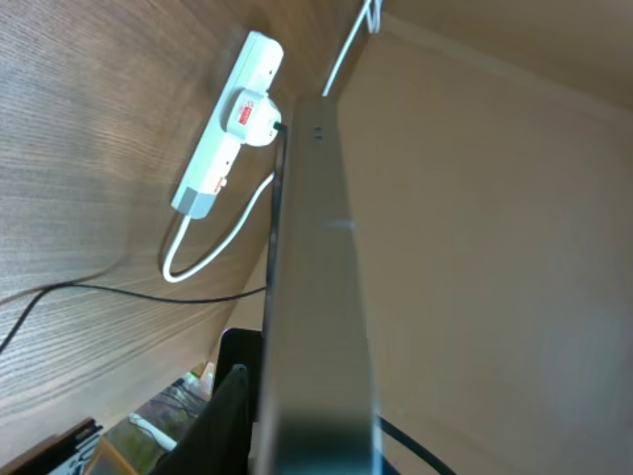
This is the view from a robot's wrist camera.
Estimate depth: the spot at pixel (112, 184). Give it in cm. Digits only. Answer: 34.6
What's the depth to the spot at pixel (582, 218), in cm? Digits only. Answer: 74.3
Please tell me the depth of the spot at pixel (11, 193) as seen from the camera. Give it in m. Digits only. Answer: 0.258
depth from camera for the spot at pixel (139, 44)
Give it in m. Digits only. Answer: 0.297
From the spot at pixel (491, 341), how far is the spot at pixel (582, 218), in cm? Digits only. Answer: 25.5
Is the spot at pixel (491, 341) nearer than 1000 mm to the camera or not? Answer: yes
